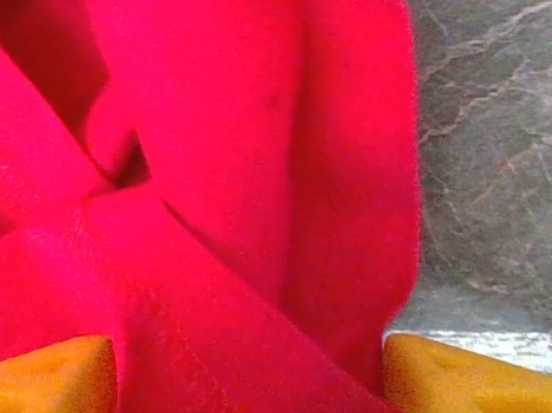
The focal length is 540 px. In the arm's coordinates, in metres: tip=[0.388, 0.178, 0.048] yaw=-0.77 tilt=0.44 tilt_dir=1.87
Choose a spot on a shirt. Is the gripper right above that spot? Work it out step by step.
Shirt: at (214, 176)
Spot straight below the gripper: (247, 360)
Offset right in the image ≈ -0.007 m
Offset up in the image ≈ 0.031 m
Image right, in the arm's axes = (cos(yaw), sin(yaw)) = (cos(-0.77), sin(-0.77)) = (0.718, -0.696)
Image up, in the arm's axes = (-sin(yaw), cos(yaw)) = (0.696, 0.718)
Move = offset right · image right + offset up · image up = -0.007 · (0.718, -0.696) + 0.031 · (0.696, 0.718) = (0.017, 0.027) m
New position = tip + move = (0.388, 0.178) + (0.017, 0.027) = (0.405, 0.205) m
Distance to move = √(0.017² + 0.027²) = 0.032 m
Lined up (within 0.02 m)? 0.032 ≥ 0.02, so no
